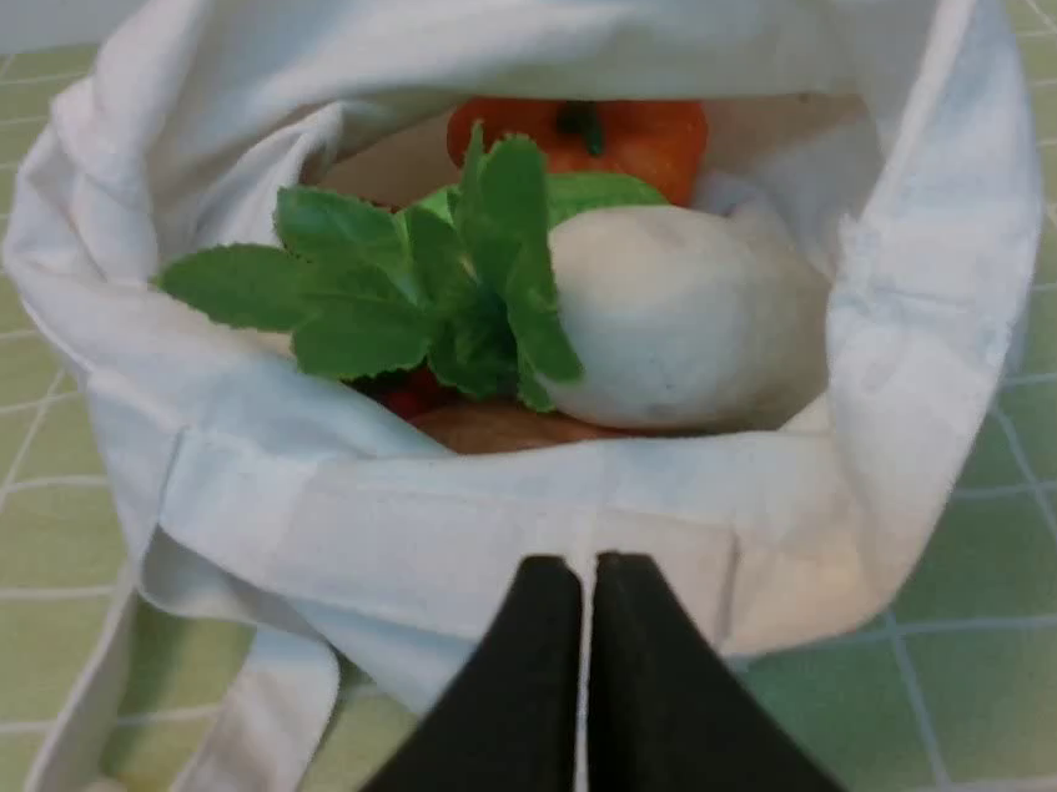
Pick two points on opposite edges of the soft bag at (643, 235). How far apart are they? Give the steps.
Real size ≈ 18.3 cm
Endpoints: (86, 395), (1032, 124)
Size in pixels = √((1032 - 86)² + (395 - 124)²) = 984 px
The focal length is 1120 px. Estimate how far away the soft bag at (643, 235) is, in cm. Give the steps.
Depth = focal length × real size / size in pixels = 1120 × 18.3 / 984 = 20.8 cm
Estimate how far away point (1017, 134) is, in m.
0.189
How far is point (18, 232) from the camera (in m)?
0.241
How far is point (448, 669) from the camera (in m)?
0.200
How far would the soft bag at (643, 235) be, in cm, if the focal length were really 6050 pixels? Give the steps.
Depth = focal length × real size / size in pixels = 6050 × 18.3 / 984 = 112.5 cm
